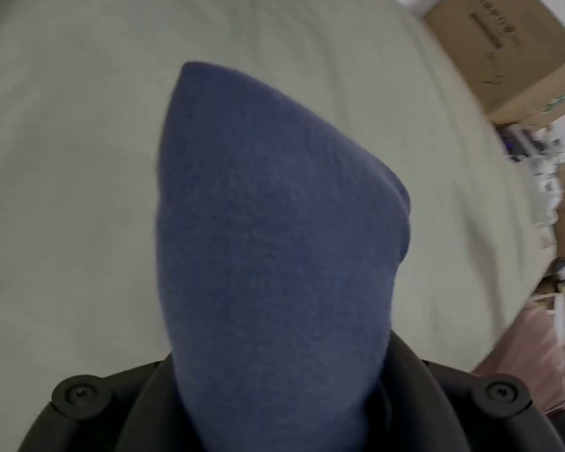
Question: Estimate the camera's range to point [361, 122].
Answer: It's roughly 0.319 metres from the lens.

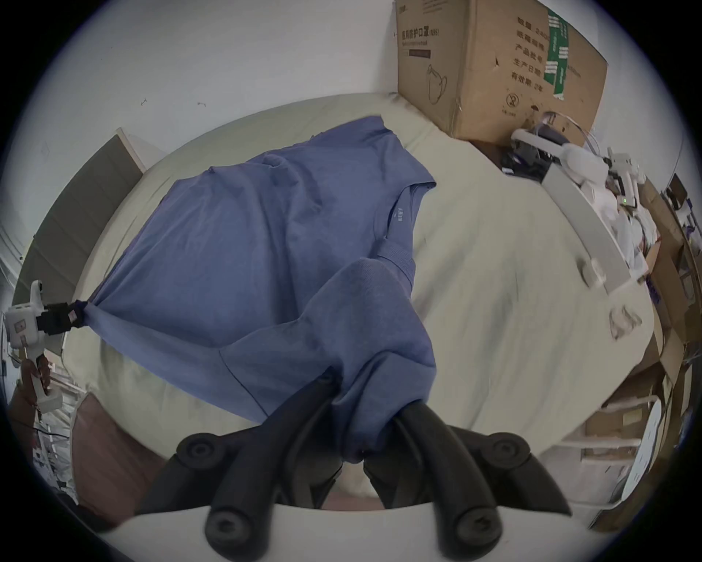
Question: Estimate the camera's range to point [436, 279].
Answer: It's roughly 0.205 metres from the lens.

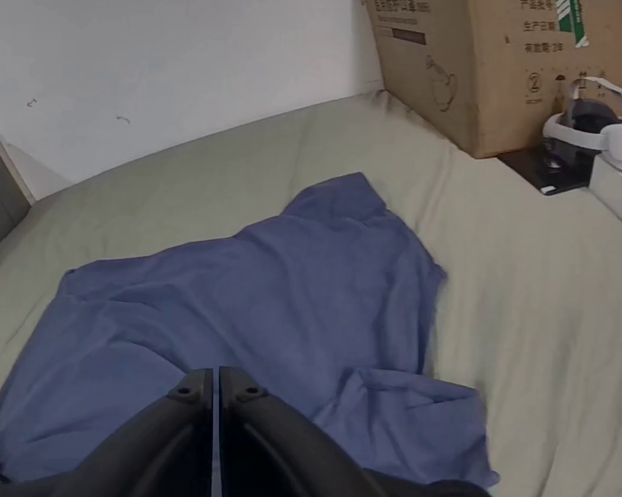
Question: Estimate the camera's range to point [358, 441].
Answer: It's roughly 0.270 metres from the lens.

